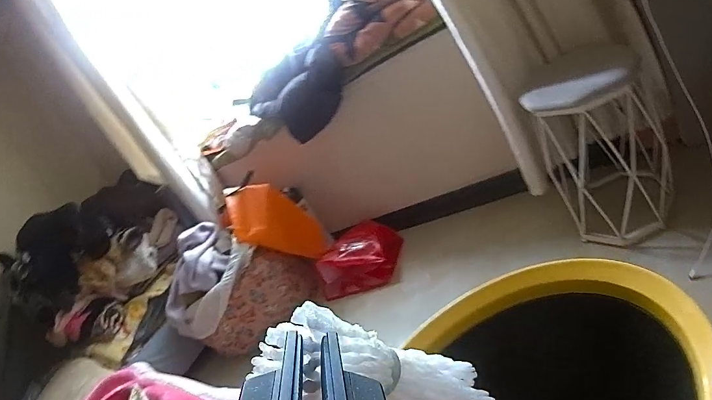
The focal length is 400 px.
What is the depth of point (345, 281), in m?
1.564
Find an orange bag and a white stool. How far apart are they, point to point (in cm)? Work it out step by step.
Orange bag: at (261, 214), depth ≈ 157.8 cm
White stool: at (586, 88), depth ≈ 64.7 cm
Offset in the image plane ≈ 80.7 cm
Depth offset = 157.8 - 64.7 = 93.1 cm
Total distance = sqrt(offset in the image plane^2 + depth offset^2) = sqrt(80.7^2 + 93.1^2) = 123.2 cm
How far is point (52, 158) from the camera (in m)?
2.364
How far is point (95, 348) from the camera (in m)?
1.607
